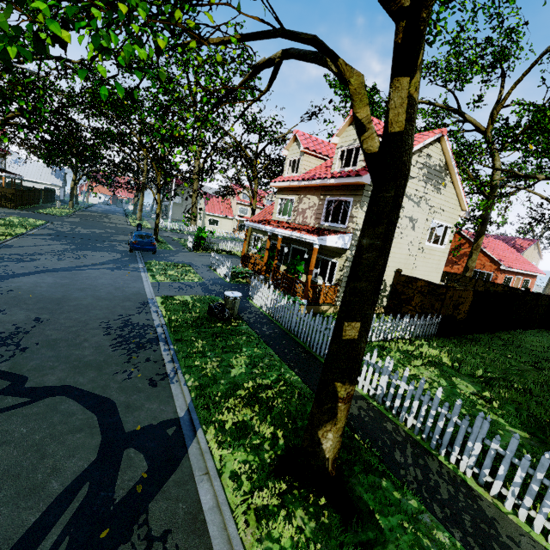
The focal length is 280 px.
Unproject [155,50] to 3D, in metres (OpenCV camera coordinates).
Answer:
(-1.25, -2.35, 2.88)

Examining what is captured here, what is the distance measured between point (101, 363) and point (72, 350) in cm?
96

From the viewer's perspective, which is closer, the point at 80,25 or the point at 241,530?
the point at 80,25

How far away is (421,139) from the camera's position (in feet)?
42.4

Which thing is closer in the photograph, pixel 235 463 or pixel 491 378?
pixel 235 463

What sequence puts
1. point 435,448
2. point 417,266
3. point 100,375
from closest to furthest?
point 435,448 < point 100,375 < point 417,266

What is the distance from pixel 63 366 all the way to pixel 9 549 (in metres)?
3.72

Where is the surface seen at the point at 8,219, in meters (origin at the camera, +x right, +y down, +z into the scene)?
(-22.20, -4.61, 22.88)

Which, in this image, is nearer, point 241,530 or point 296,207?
point 241,530

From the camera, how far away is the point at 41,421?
15.0 ft

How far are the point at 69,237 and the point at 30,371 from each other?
61.9ft

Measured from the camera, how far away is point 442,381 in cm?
825

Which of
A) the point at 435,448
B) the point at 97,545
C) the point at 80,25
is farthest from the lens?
the point at 435,448

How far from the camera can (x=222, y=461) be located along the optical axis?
4.40 meters

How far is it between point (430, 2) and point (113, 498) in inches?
282

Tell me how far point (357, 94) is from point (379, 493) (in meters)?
6.13

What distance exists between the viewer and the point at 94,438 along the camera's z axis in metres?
4.45

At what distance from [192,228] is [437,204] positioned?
125 ft

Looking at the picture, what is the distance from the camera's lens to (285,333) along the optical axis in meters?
10.0

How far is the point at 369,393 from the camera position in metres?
6.93

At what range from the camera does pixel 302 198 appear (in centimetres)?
1633

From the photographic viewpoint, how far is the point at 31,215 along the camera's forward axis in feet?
94.2

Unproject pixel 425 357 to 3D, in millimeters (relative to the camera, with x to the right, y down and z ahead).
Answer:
(5394, 2966, 9836)
